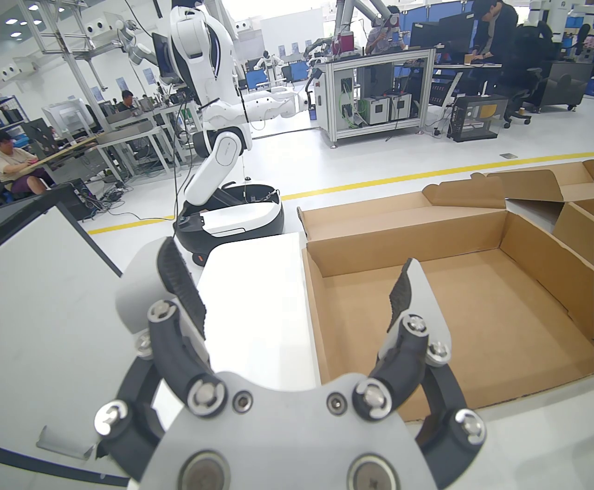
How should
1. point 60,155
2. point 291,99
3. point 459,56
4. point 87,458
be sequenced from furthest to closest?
point 60,155, point 459,56, point 291,99, point 87,458

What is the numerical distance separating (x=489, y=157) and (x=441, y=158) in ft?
1.460

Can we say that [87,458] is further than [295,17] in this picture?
No

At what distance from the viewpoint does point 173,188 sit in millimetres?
2732

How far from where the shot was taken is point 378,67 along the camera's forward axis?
274.4 cm

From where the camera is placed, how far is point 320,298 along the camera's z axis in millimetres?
280

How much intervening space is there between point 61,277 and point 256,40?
18.585 feet

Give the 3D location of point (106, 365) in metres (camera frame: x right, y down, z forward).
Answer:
(-0.372, 0.240, 0.429)

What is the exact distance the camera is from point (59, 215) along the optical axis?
15.32 inches

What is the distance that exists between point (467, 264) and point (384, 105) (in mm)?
3089

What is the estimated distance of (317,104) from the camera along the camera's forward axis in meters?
3.051

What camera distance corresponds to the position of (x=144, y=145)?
134.85 inches

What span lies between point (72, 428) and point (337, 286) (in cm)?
51.6

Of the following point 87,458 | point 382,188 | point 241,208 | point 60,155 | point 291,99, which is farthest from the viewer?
point 60,155

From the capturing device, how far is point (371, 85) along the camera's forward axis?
2824 millimetres

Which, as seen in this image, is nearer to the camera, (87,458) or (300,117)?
(87,458)

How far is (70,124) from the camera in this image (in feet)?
9.377

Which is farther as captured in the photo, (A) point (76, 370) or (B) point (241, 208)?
(B) point (241, 208)

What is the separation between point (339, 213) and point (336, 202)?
4.660 ft

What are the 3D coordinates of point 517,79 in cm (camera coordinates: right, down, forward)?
(283.0, -208.8, 241.3)

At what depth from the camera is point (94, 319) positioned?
1.431 feet

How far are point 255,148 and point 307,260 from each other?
3412 millimetres

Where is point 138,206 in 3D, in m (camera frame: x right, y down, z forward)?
(-1.774, -0.488, 2.551)
